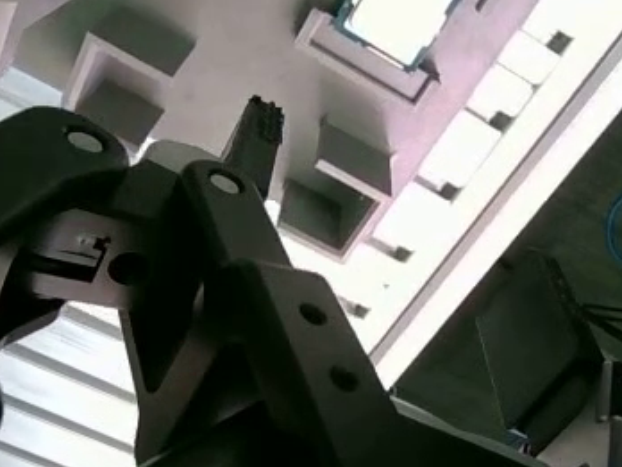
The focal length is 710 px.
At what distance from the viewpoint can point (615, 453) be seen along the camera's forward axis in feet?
0.304

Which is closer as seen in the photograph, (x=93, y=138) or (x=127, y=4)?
(x=93, y=138)

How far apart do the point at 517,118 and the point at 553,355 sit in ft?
0.641

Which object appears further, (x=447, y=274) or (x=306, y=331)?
(x=447, y=274)

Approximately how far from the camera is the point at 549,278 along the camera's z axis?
5.74 inches

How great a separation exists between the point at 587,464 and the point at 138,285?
0.072 meters

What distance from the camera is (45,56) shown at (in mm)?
302

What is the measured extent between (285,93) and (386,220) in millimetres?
79

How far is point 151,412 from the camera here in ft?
0.350

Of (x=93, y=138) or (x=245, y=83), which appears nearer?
(x=93, y=138)

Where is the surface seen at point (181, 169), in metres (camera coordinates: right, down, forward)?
(-0.022, -0.011, 0.122)

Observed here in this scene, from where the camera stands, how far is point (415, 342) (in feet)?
1.213

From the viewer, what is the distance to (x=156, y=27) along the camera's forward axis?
289mm

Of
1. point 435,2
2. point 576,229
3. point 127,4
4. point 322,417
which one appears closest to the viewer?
point 322,417

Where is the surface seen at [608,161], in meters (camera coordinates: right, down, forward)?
(0.522, -0.126, 1.220)

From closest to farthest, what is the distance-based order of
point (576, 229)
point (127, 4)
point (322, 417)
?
point (322, 417) < point (127, 4) < point (576, 229)

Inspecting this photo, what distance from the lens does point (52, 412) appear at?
415 millimetres

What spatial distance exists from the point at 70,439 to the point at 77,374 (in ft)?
0.172

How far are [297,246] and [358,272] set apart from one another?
0.111 ft

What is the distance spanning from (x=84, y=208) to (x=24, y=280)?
0.014 m

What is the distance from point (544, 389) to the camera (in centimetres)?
12.8

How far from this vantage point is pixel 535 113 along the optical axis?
1.000 feet

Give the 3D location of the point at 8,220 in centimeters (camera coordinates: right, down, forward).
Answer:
(-3.7, -0.1, 8.7)
